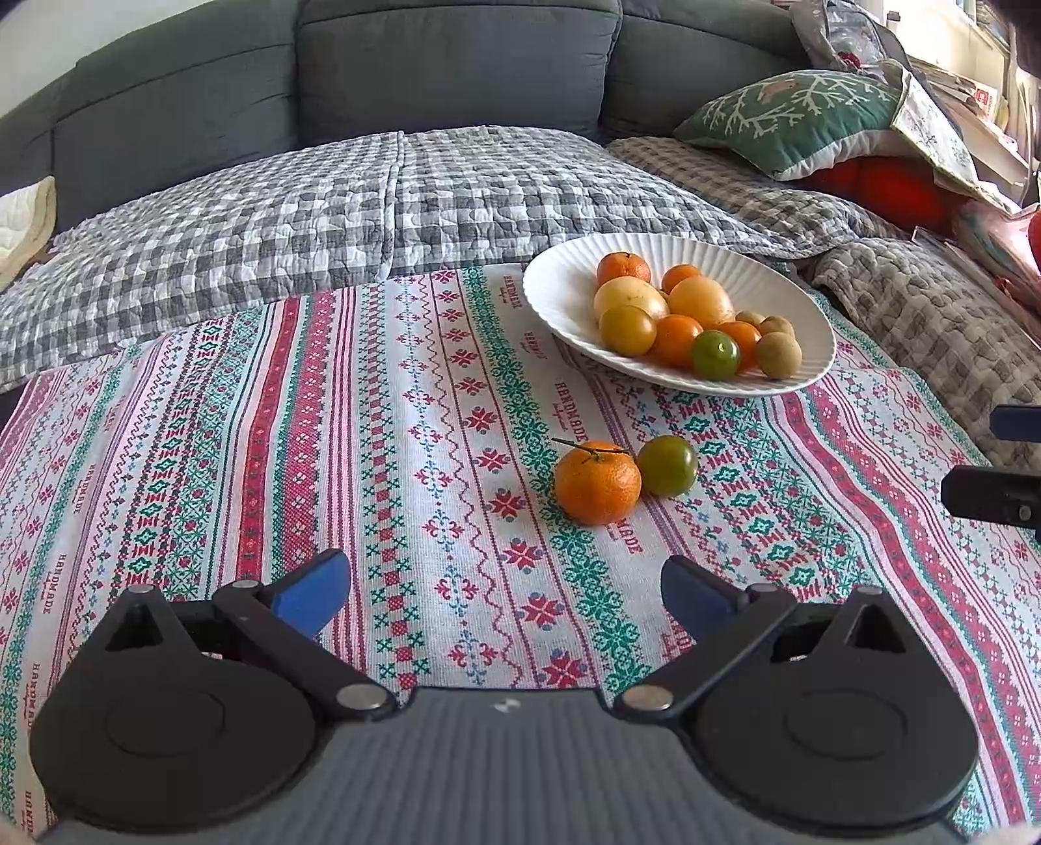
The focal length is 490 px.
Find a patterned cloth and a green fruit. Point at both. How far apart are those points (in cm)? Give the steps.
Patterned cloth: at (384, 424), depth ≈ 25.3 cm
Green fruit: at (667, 461), depth ≈ 21.5 cm
Offset across the image ≈ 14.0 cm
Depth offset = 25.3 − 21.5 = 3.8 cm
Straight-line distance = √(offset across the image² + depth offset²) = √(14.0² + 3.8²) = 14.5 cm
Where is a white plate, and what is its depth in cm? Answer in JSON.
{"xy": [561, 277], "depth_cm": 32.8}
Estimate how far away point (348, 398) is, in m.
0.274
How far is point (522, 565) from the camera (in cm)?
20.1
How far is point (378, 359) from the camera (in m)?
0.293
